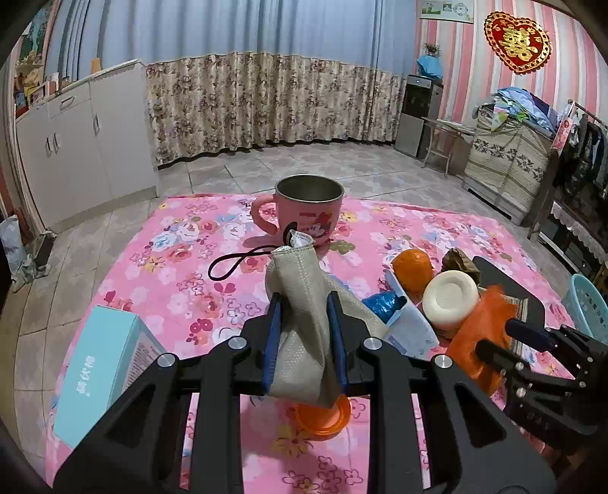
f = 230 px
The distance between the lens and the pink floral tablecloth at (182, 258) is 0.8 ft.
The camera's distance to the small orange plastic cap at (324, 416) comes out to 0.4 ft.
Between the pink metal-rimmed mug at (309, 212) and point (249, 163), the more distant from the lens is point (249, 163).
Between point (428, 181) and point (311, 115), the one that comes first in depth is point (428, 181).
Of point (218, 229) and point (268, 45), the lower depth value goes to point (218, 229).
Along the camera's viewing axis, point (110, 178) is 3.5 ft out.
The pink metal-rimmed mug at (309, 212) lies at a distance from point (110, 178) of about 4.9 ft.
